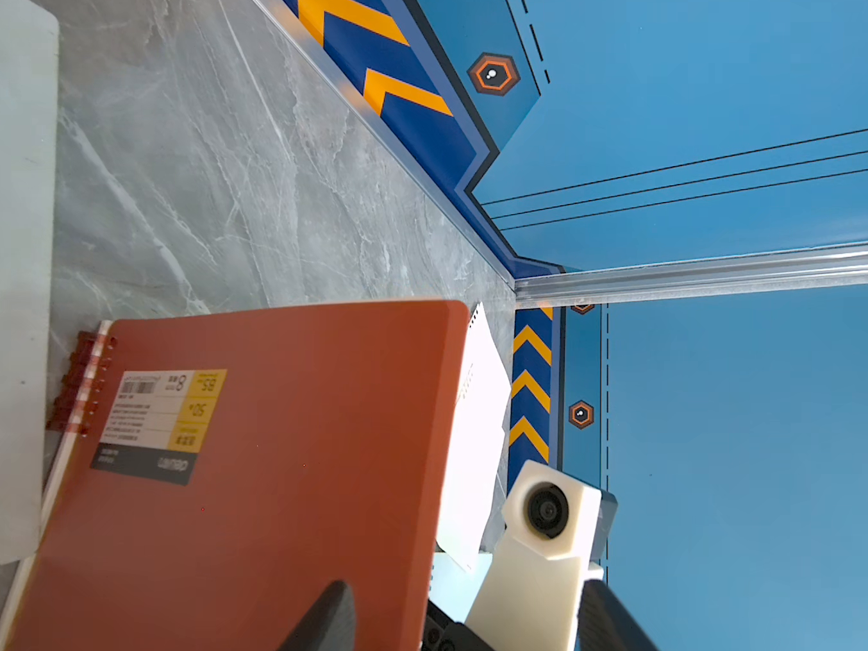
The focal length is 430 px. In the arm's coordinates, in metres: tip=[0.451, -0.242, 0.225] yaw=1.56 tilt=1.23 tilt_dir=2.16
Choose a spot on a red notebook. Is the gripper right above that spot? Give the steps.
Red notebook: pixel (254, 476)
Spot straight below the gripper: (14, 512)
Gap right in the picture: about 0.016 m
Gap up in the picture: about 0.018 m
Picture right, in the arm's axes = (cos(yaw), sin(yaw)) = (cos(1.56), sin(1.56)) = (0.011, 1.000)
Picture up, in the arm's axes = (-sin(yaw), cos(yaw)) = (-1.000, 0.011)
Move = gap right * picture right + gap up * picture up = 0.016 * (0.011, 1.000) + 0.018 * (-1.000, 0.011) = (-0.018, 0.016) m
New position = tip + move = (0.451, -0.242) + (-0.018, 0.016) = (0.433, -0.226) m
Distance to move = sqrt((-0.018)^2 + 0.016^2) = 0.024 m
Lined up (within 0.02 m)? 0.024 >= 0.02, so no
